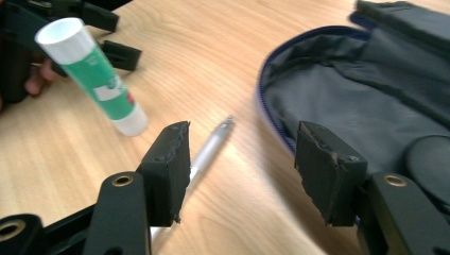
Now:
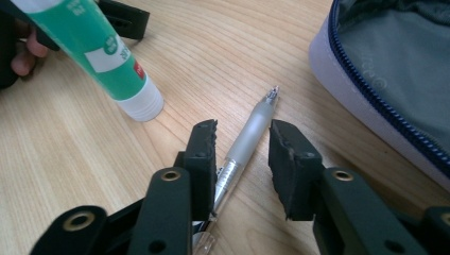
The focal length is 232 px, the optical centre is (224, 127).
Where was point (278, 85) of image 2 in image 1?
[234, 114]
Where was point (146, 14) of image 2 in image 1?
[140, 52]
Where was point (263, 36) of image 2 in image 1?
[228, 75]
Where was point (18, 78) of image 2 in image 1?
[28, 95]
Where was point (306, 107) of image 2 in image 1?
[251, 132]
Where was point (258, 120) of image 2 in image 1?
[215, 140]
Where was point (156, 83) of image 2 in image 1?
[143, 107]
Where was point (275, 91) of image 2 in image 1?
[229, 119]
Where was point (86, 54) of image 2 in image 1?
[93, 89]
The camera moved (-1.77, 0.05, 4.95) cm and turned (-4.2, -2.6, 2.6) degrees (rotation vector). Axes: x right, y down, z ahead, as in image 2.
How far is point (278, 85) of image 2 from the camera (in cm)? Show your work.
Match in image 1: (234, 114)
Lens distortion: small
Without the rotation = (234, 114) rotated by (4.2, 2.6, -2.6) degrees = (244, 96)
Shift in x = 244 - 278 = -34 px
Pixels from centre = 244 - 224 = 20 px
Depth = (focal length · move right - pixels from centre · move ahead) / shift = (232 · (-1.77) - 20 · 4.95) / (-34) = (-410.64 - 99) / (-34) = -509.64 / (-34) = 15.0 cm
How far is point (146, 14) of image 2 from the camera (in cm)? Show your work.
Match in image 1: (140, 52)
Lens distortion: small
Without the rotation = (140, 52) rotated by (4.2, 2.6, -2.6) degrees = (146, 38)
Shift in y = 38 - 14 = 24 px
Pixels from centre = 38 - 127 = -89 px
Depth = (focal length · move down - pixels from centre · move ahead) / shift = (232 · 0.05 - (-89) · 4.95) / 24 = (11.6 - (-440.55)) / 24 = 452.15 / 24 = 18.8 cm
